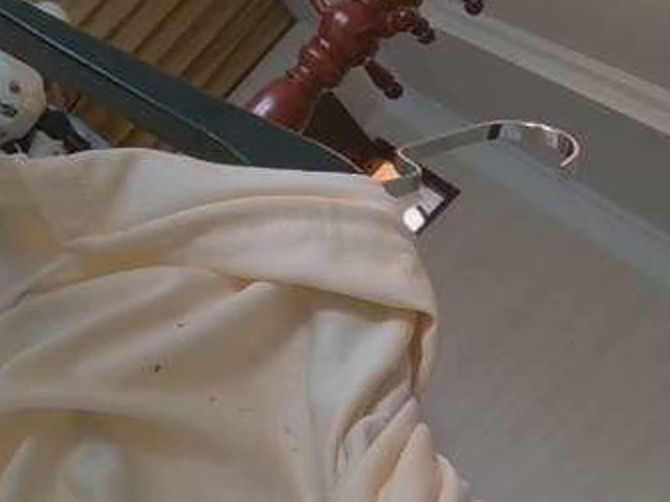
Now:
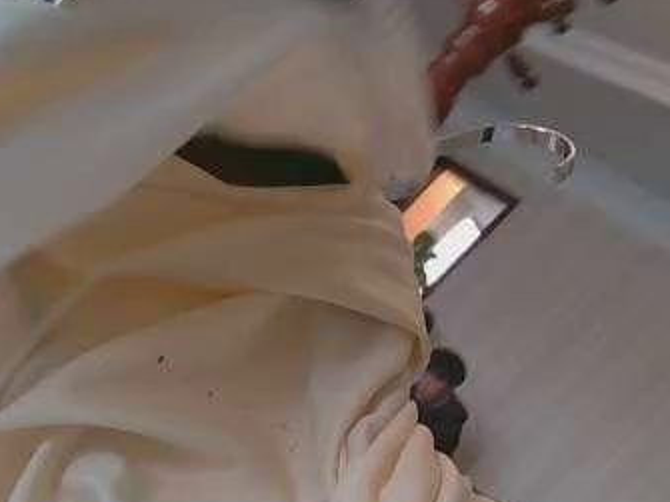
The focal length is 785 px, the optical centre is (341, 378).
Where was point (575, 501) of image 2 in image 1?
[505, 489]
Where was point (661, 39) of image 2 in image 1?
[588, 35]
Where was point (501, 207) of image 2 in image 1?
[439, 198]
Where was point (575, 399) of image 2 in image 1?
[508, 389]
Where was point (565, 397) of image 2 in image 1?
[498, 387]
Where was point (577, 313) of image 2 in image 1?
[512, 304]
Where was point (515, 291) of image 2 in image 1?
[453, 281]
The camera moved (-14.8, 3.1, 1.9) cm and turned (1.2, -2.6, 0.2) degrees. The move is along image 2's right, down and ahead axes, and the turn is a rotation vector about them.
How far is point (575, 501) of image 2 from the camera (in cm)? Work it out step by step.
Same point in image 1: (505, 489)
Lens distortion: small
Corrected for the turn = (505, 489) rotated by (-1.2, 2.6, -0.2) degrees = (544, 506)
Shift in x = 544 − 575 = -31 px
Pixels from centre = 544 − 341 = 203 px
Depth = (focal length × move right − pixels from centre × move ahead) / shift = (785 × (-14.8) − 203 × 1.9) / (-31) = (-11618 − 385.7) / (-31) = -12003.7 / (-31) = 387.2 cm
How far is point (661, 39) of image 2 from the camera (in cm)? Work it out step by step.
Same point in image 1: (588, 35)
Lens distortion: small
Corrected for the turn = (588, 35) rotated by (-1.2, 2.6, -0.2) degrees = (624, 48)
Shift in x = 624 − 661 = -37 px
Pixels from centre = 624 − 341 = 283 px
Depth = (focal length × move right − pixels from centre × move ahead) / shift = (785 × (-14.8) − 283 × 1.9) / (-37) = (-11618 − 537.7) / (-37) = -12155.7 / (-37) = 328.5 cm
